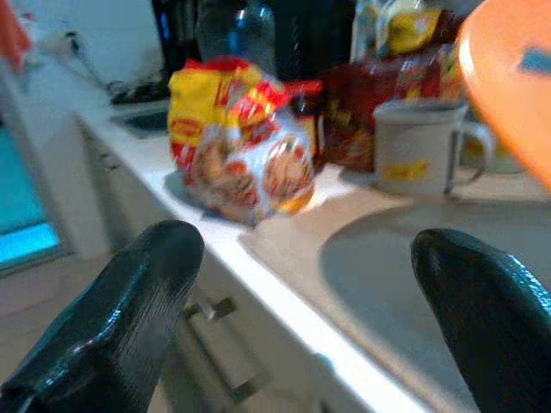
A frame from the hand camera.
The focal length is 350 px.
The 3D distance between the spot at (145, 182) and the grey mug seen at (414, 147) comes to 14.3 in.
Seen from the camera, the spot at (449, 232) lies at a depth of 3.5 in.
The spot at (279, 261) and the grey mug seen at (414, 147) differ in depth, and the closer of them is the spot at (279, 261).
In camera coordinates, the spot at (145, 182) has a depth of 19.7 in.
Along the camera's viewing axis, the spot at (493, 62) is 5.8 in out.
The spot at (279, 261) lies at a distance from the spot at (433, 49) of about 14.4 in.
The z-distance from the camera to the spot at (482, 295) is 2.8 in.
